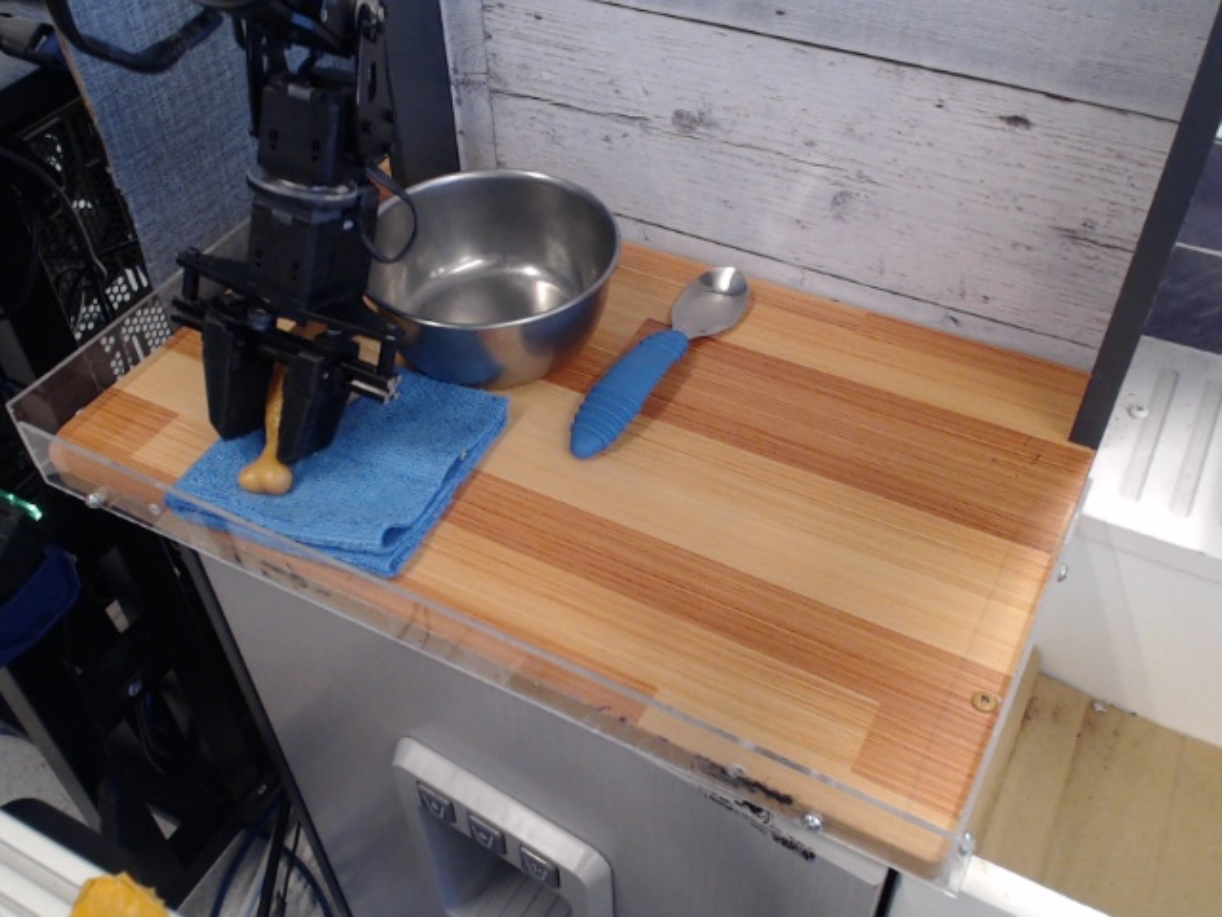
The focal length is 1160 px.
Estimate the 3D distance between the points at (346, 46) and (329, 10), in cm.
2.3
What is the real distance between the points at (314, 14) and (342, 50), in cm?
2.5
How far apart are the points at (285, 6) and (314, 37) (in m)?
0.027
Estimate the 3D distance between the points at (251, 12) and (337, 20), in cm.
2.7
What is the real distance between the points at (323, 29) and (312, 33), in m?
0.009
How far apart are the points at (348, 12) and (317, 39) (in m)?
0.014
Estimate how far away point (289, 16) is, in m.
0.365
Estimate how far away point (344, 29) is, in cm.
39.1
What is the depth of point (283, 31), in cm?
39.3
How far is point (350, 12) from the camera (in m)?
0.391
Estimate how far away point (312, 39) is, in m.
0.393
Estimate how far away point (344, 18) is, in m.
0.388
